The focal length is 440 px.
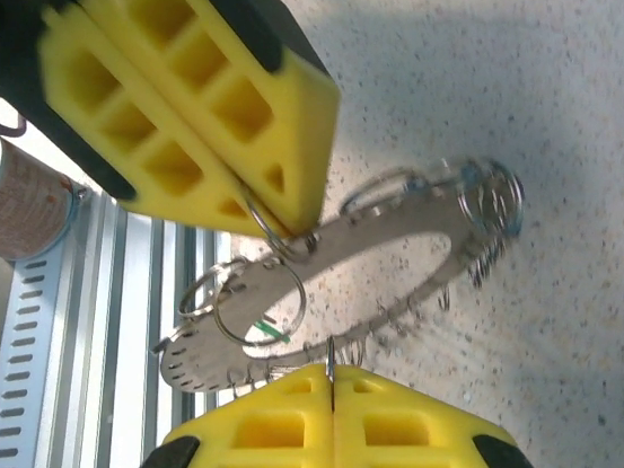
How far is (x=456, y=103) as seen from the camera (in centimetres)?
28.8

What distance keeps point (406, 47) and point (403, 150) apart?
0.086 meters

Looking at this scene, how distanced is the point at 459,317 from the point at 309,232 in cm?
16.8

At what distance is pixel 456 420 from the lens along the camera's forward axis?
6.7 centimetres

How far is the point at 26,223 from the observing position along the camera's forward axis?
29.6 cm

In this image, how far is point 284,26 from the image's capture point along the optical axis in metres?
0.099

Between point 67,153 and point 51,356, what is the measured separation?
25.1cm

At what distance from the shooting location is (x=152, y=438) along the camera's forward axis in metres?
0.260

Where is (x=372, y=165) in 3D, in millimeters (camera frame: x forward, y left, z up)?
(287, -40, 45)

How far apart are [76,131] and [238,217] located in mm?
37

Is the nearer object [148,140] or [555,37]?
[148,140]

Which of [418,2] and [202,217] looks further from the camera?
[418,2]

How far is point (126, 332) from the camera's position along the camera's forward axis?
28.8 centimetres

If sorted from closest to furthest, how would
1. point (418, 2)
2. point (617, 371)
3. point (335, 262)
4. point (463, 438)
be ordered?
point (463, 438)
point (335, 262)
point (617, 371)
point (418, 2)

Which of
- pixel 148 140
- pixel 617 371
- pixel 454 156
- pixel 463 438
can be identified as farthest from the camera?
pixel 454 156

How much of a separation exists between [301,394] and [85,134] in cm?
6.7

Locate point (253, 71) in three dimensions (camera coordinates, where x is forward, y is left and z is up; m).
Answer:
(0.083, 0.011, 0.031)

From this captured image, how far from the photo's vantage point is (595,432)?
0.207 metres

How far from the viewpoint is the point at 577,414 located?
21.2 cm

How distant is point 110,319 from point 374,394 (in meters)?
0.262

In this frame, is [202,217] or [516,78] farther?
[516,78]

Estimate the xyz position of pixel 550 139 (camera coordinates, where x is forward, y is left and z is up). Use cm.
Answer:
(26.4, -14.7, 5.8)

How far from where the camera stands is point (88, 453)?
0.868 feet
